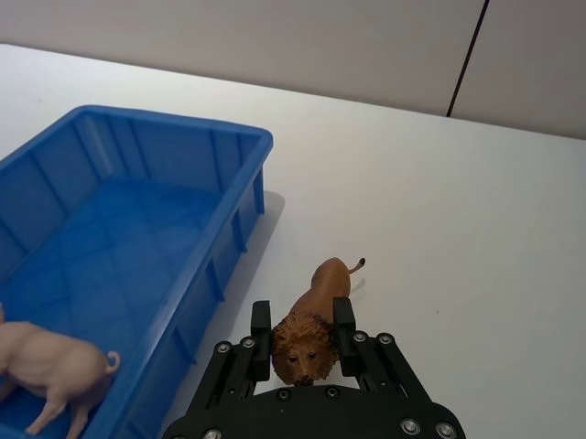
Looking through the camera, the brown doll at (325,283) is about 190 millimetres away.
The box at (216,129) has a depth from the camera of 286 millimetres.
When the spot at (83,352) and the spot at (72,281) are compared by camera distance, the farther is the spot at (72,281).
In terms of distance to the camera, between the spot at (460,348) and the spot at (229,280) the larger belongs to the spot at (229,280).
From the look of it, the spot at (54,130) is 281 millimetres from the camera.
In this image, the depth of the spot at (320,191) is roughly 340 millimetres.
